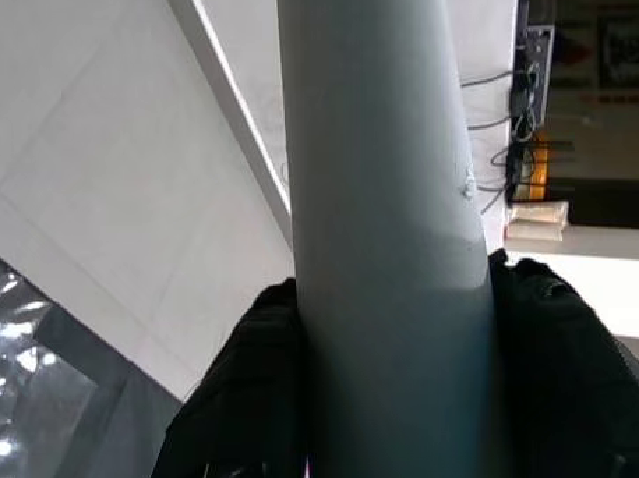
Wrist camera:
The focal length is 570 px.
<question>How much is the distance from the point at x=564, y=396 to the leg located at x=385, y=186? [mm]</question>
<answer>I get 36 millimeters.</answer>
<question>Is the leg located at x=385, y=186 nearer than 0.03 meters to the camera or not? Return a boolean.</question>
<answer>False</answer>
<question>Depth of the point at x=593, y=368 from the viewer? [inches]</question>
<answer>2.5 inches or so.</answer>
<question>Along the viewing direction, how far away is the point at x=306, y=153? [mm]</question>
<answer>Looks like 88 millimeters.</answer>
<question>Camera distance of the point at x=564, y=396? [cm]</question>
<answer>About 6.4 centimeters from the camera.</answer>
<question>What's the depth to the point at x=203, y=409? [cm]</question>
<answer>About 6.6 centimeters.</answer>
